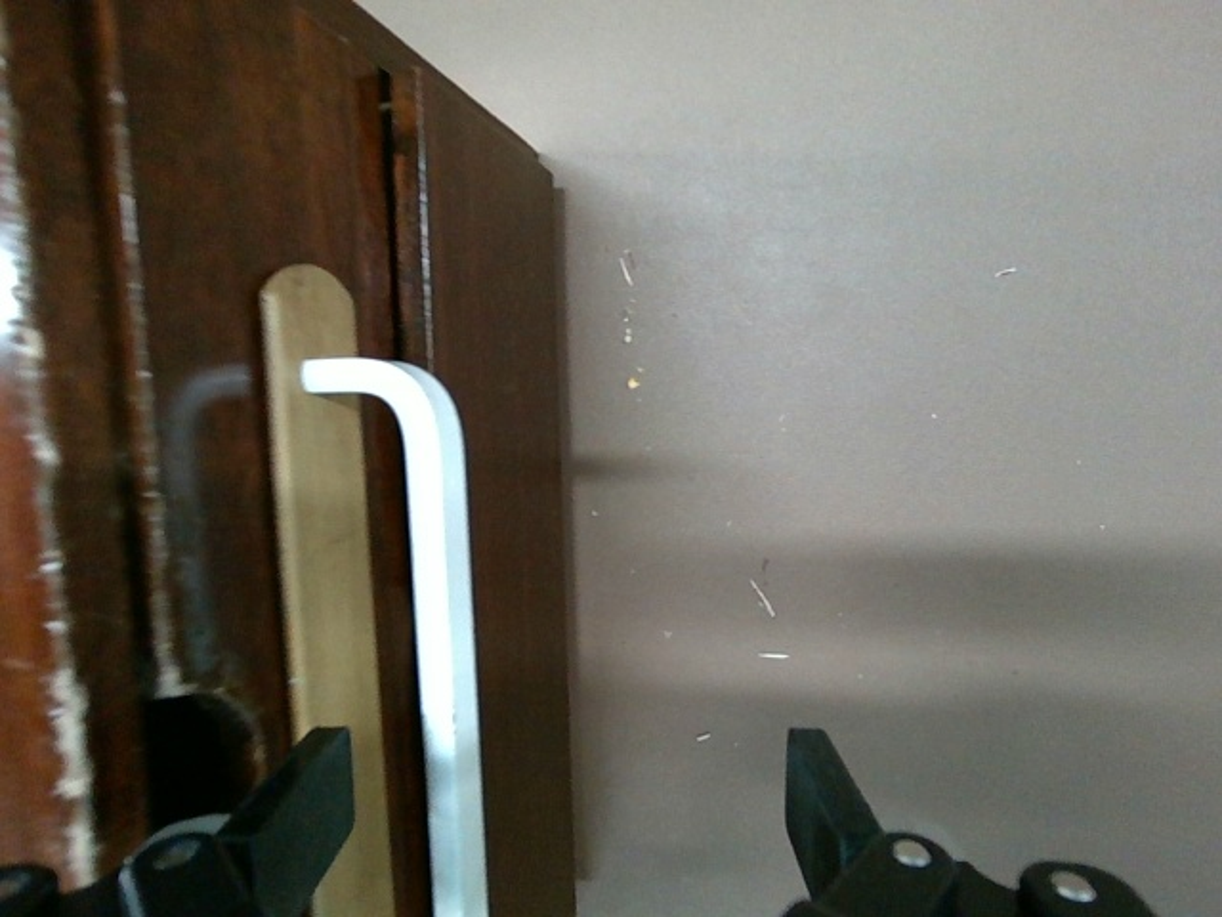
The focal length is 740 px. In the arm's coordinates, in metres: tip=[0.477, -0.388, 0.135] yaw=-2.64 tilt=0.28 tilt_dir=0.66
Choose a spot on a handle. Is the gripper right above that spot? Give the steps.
Handle: at (430, 428)
Spot straight below the gripper: (687, 573)
Gap right in the picture: about -0.023 m
Gap up in the picture: about 0.072 m
Picture right, in the arm's axes = (cos(yaw), sin(yaw)) = (cos(-2.64), sin(-2.64)) = (-0.877, -0.481)
Picture up, in the arm's axes = (-sin(yaw), cos(yaw)) = (0.481, -0.877)
Move = gap right * picture right + gap up * picture up = -0.023 * (-0.877, -0.481) + 0.072 * (0.481, -0.877) = (0.055, -0.052) m
New position = tip + move = (0.477, -0.388) + (0.055, -0.052) = (0.532, -0.440) m
Length of the move = sqrt(0.055^2 + (-0.052)^2) = 0.076 m
Lined up (within 0.02 m)? 0.076 >= 0.02, so no
